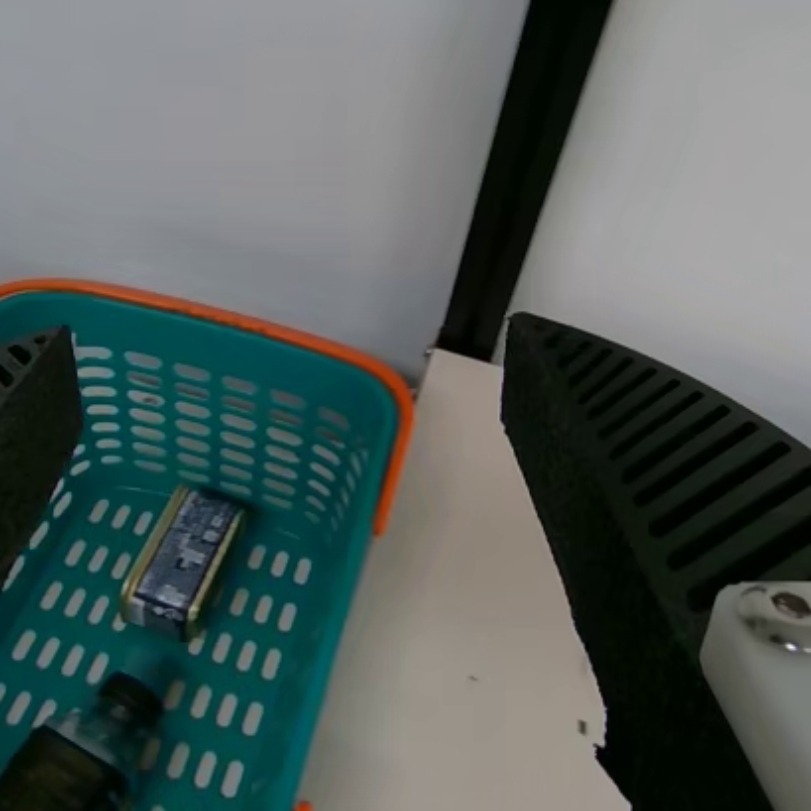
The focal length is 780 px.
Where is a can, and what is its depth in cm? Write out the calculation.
Position in the image: (185, 560)
Endpoints: (150, 627), (212, 490)
Size in the image = √((212 - 150)² + (627 - 490)²) = 150 px
Actual size ≈ 9.8 cm
Distance = focal length · actual size / size in the image = 780 · 9.8 / 150 = 51.0 cm
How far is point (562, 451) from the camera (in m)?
0.107
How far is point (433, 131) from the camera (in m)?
0.475
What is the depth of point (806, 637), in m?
0.066
